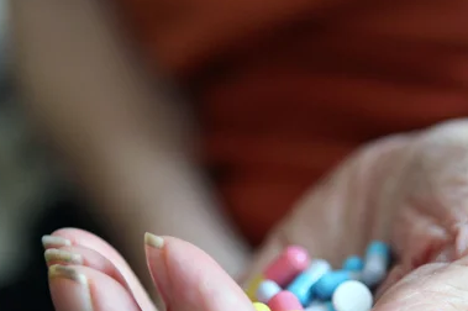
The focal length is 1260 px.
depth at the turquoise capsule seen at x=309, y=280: 34.3 cm
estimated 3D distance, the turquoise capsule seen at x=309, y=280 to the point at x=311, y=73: 13.5 cm
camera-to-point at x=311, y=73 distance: 45.3 cm
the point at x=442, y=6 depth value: 41.5 cm
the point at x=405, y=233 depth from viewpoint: 33.8 cm
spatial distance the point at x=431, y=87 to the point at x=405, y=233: 11.6 cm
